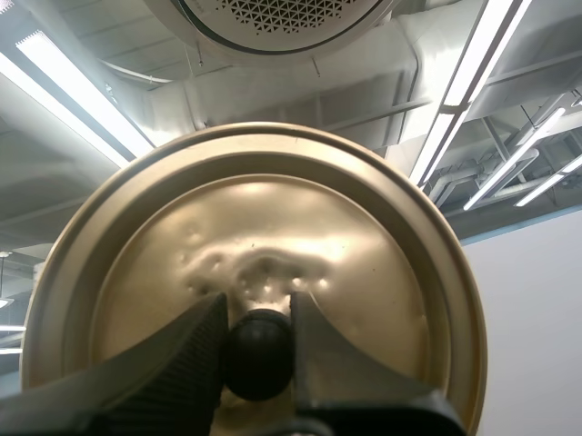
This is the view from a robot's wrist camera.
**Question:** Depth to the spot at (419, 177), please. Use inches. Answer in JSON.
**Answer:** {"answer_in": 124.7}

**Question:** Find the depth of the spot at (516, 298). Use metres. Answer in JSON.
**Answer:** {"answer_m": 0.545}

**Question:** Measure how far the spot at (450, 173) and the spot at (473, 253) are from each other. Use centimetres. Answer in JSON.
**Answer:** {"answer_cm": 404.8}

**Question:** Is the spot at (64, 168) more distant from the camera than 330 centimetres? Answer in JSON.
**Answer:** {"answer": false}

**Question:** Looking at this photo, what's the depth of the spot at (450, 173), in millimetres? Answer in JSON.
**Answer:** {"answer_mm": 4269}

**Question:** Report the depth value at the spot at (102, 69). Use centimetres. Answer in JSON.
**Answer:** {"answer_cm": 205.4}

